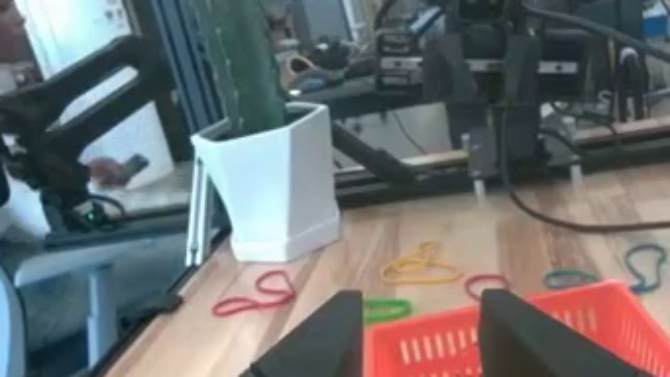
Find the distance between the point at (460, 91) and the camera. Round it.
53 centimetres

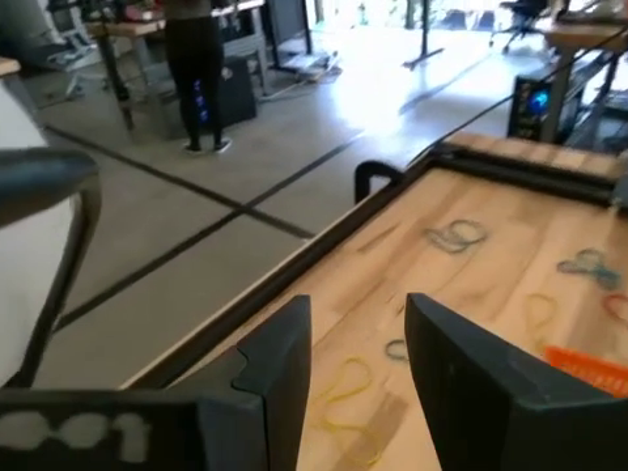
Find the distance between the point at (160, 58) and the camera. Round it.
354 centimetres

